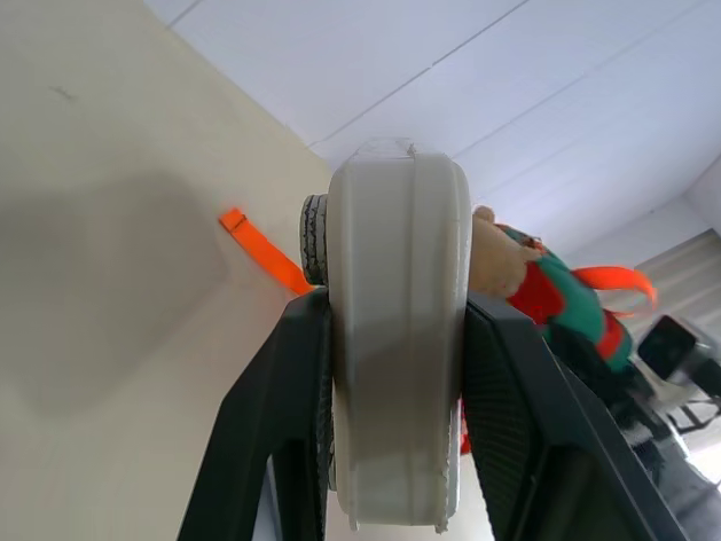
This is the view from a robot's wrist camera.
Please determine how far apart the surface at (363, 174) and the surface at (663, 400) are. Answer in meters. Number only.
0.321
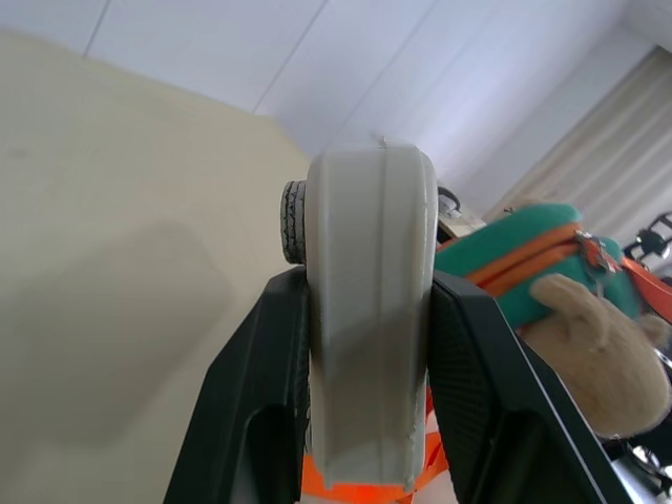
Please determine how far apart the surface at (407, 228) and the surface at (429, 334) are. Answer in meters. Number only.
0.023
